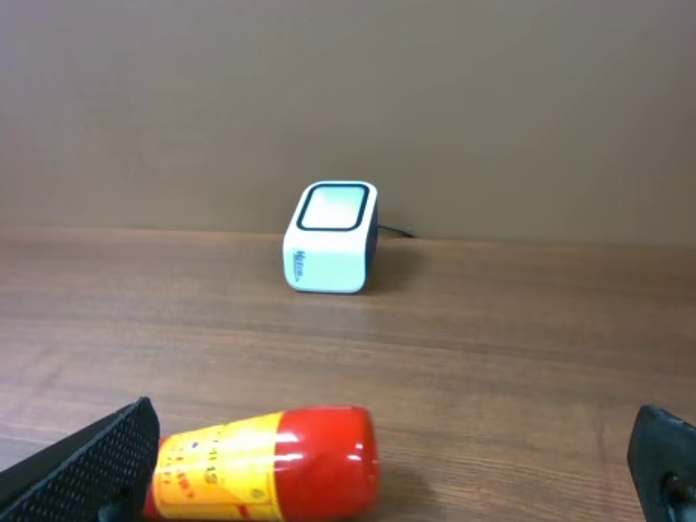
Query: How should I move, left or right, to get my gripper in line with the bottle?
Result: From what I can see, left.
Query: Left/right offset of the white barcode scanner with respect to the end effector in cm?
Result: 6.8 cm left.
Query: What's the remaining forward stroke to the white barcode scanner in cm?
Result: 41.2 cm ahead.
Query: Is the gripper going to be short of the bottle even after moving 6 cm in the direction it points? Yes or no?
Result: yes
